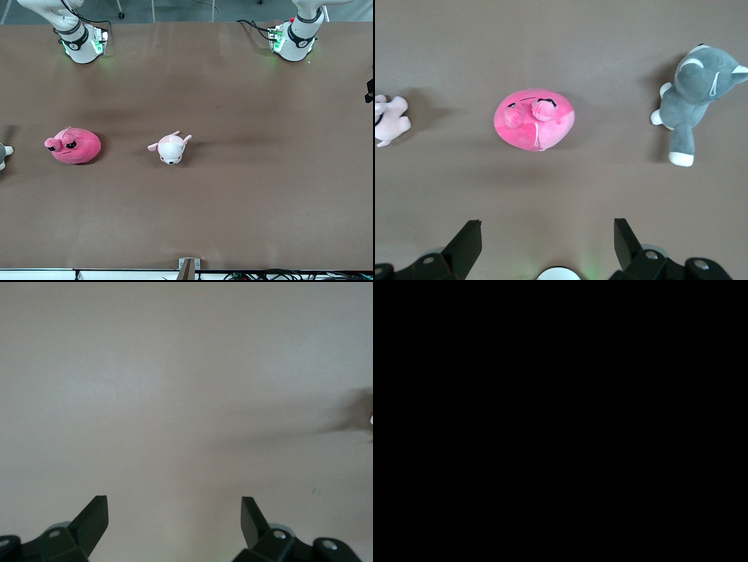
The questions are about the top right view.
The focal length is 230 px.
Question: At what distance from the camera does the grey-and-white plush @ <692, 96> appear?
Answer: 478 millimeters.

Question: Identify the one closer to the camera: point <575, 240> or point <481, 49>.
Answer: Point <481, 49>.

Question: which one closer to camera, the pink toy @ <533, 120> or point <498, 44>?
Answer: The pink toy @ <533, 120>.

Question: Can you tell me whether point <441, 186> or point <646, 37> is closer to the camera?
Answer: Point <646, 37>.

Question: Checking: how far is the small pale pink-and-white puppy plush @ <389, 120> from my camera right now?
Answer: 570 millimeters.

